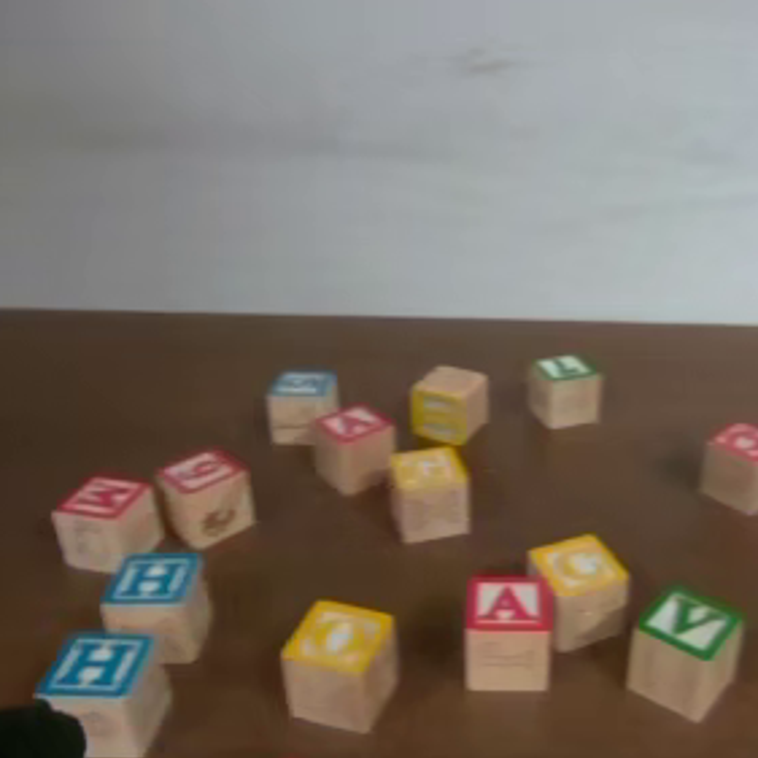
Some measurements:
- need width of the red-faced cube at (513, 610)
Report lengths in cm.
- It measures about 3.1 cm.
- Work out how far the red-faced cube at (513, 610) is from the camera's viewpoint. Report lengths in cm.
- 32.0 cm or so.
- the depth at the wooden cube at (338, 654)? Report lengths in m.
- Depth: 0.300 m.
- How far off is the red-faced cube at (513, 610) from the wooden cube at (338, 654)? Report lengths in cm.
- About 6.4 cm apart.
